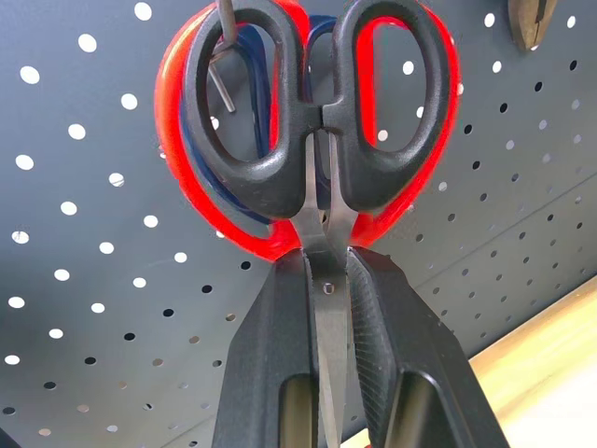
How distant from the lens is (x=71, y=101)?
13.3cm

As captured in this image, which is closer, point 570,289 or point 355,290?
point 355,290

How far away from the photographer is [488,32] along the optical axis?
0.17 meters

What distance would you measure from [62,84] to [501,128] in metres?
0.21

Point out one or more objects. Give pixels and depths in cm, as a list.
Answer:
- small black-looped scissors [284, 140]: 7.9 cm
- metal hook [227, 22]: 7.4 cm

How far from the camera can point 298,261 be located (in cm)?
8.3

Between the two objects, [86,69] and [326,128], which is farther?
[86,69]

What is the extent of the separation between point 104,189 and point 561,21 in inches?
9.20

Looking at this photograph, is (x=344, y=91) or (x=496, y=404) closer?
(x=344, y=91)

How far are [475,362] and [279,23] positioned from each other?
299mm

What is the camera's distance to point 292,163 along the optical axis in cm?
8.0

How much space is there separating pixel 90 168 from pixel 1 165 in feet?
0.10

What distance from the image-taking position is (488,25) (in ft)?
0.57

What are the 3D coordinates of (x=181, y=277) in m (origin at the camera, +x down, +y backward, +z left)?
(0.026, -0.179, 0.057)

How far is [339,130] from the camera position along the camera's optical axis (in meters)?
0.08

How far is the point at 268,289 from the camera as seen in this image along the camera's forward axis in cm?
7.5

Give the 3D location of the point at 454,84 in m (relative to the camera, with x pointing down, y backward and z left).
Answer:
(-0.032, -0.083, -0.036)

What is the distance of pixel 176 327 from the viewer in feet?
0.63
